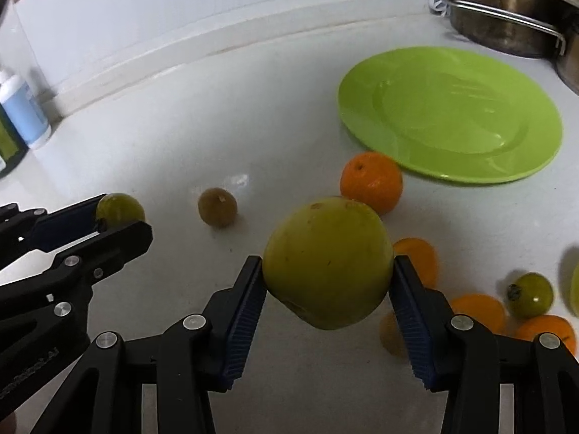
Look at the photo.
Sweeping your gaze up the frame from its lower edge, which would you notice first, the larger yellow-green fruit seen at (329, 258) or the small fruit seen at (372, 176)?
the larger yellow-green fruit

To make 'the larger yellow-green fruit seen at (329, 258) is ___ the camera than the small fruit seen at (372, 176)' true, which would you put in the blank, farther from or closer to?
closer to

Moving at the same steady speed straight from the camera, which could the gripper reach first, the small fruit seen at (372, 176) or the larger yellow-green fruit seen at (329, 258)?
the larger yellow-green fruit

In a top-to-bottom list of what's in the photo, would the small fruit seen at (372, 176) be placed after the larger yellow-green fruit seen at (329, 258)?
no

